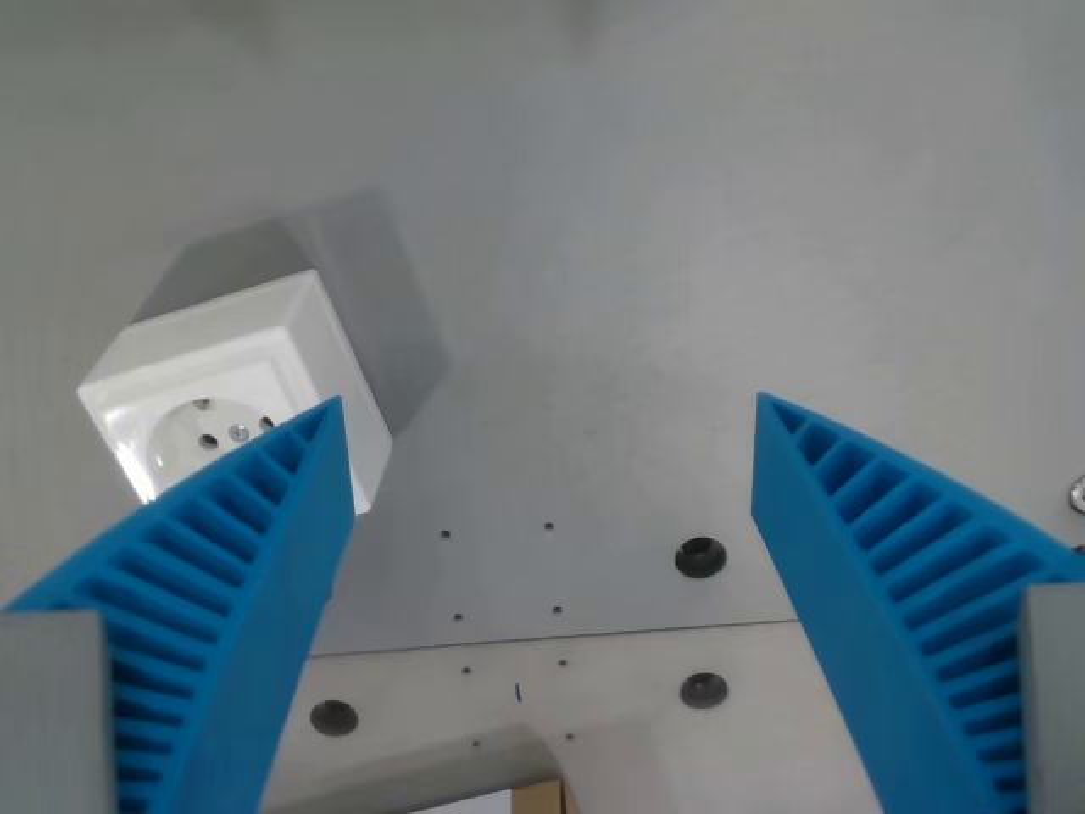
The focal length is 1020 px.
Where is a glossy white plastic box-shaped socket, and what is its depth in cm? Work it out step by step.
Location: (194, 380)
Edges: (117, 459), (364, 382)
Apparent size = sqrt((364 - 117)^2 + (459 - 382)^2) = 259 px
Real size ≈ 7.4 cm
Distance from the camera = focal length * real size / apparent size = 1020 * 7.4 / 259 = 29.1 cm
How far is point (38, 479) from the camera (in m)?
0.343
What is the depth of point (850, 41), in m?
0.286
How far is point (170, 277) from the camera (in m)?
0.312
